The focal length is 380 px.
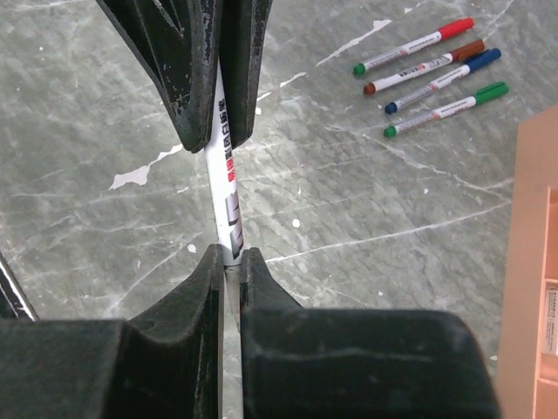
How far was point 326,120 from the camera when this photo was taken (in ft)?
1.21

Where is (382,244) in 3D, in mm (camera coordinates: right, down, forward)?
(94, 32, 355)

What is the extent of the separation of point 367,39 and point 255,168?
0.18m

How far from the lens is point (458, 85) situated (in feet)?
1.31

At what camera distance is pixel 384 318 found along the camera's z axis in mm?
35

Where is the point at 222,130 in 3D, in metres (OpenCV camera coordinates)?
(-0.020, -0.028, 0.135)

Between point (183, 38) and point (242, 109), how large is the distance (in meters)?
0.03

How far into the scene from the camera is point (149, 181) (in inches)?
12.95

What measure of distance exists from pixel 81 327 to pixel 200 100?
10.5 centimetres

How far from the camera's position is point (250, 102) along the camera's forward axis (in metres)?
0.14

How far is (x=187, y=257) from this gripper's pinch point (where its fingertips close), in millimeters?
187

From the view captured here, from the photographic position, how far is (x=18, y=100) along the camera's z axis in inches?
12.67

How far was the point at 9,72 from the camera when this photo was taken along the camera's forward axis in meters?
0.33

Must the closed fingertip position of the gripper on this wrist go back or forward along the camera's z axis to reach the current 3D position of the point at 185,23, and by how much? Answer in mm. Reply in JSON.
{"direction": "back", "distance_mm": 29}

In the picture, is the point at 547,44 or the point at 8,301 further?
the point at 547,44

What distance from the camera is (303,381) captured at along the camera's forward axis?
0.03 metres

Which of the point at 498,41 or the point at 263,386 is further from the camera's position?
the point at 498,41

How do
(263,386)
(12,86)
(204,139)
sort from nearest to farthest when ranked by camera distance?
(263,386) → (204,139) → (12,86)

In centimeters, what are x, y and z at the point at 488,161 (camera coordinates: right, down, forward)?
(20.7, -4.7, 38.9)

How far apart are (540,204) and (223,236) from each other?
325 mm

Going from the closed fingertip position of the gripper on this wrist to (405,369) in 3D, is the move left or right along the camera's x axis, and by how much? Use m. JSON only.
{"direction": "right", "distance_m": 0.027}

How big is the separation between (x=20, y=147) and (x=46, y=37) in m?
0.11

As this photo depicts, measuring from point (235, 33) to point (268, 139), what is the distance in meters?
0.23

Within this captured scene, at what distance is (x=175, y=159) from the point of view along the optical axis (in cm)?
33.6

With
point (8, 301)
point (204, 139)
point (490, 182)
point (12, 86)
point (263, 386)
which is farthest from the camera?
point (490, 182)

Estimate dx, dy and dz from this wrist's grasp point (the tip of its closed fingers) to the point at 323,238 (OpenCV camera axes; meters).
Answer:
(0.055, 0.008, 0.198)
